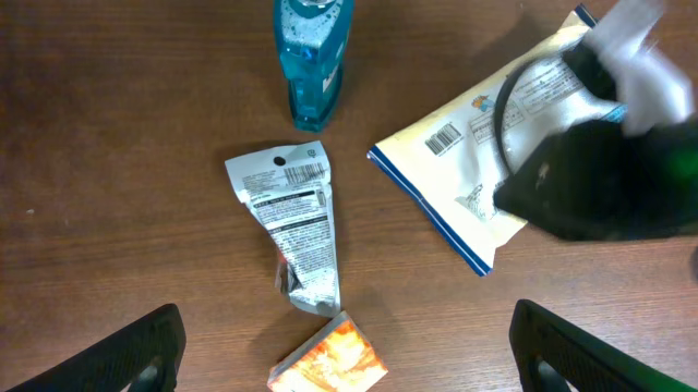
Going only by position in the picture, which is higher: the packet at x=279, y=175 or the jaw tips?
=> In the picture, the packet at x=279, y=175 appears higher than the jaw tips.
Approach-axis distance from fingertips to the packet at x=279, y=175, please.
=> Roughly 17.9 cm ahead of the tips.
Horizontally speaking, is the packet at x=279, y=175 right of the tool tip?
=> no
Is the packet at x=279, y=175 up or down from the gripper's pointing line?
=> You'd move down.
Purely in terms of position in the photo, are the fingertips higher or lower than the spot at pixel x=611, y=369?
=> In the photo, the fingertips appear higher than the spot at pixel x=611, y=369.
